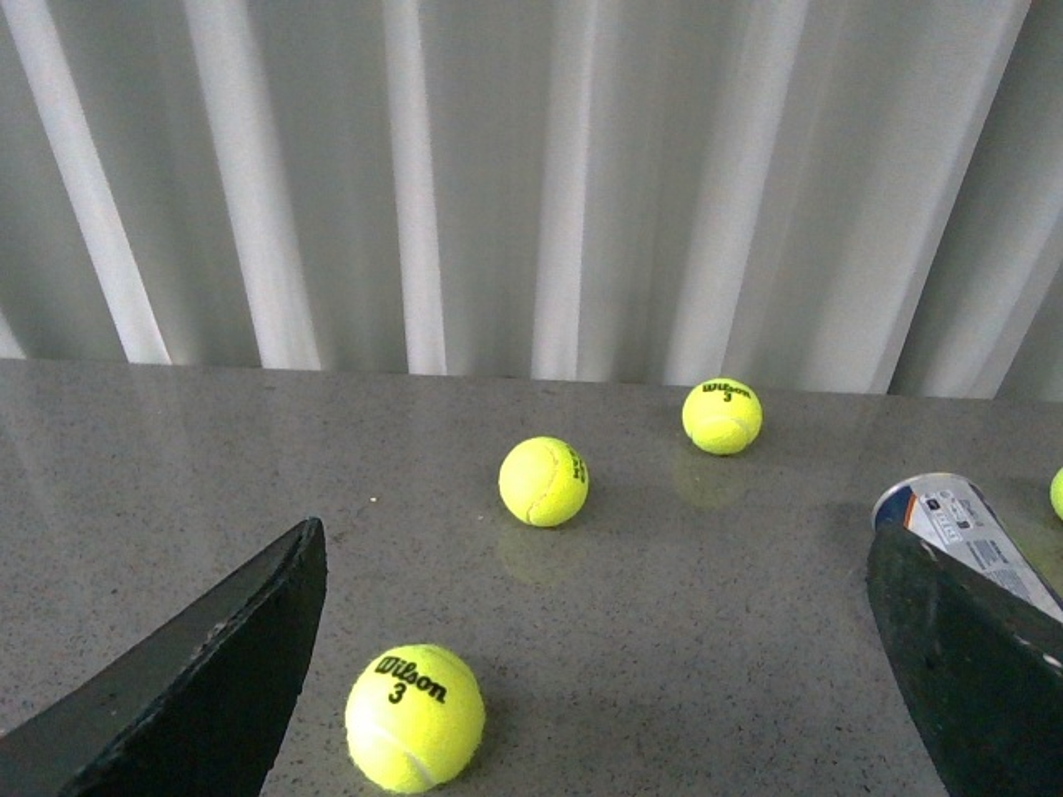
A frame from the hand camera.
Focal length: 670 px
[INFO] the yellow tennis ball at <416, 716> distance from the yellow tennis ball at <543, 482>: 8 in.
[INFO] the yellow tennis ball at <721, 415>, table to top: 2 in.
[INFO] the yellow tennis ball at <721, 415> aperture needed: 3 in.
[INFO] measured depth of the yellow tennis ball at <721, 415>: 23 in.
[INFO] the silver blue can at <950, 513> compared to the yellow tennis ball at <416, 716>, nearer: The yellow tennis ball.
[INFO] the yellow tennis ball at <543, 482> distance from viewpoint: 19 in.
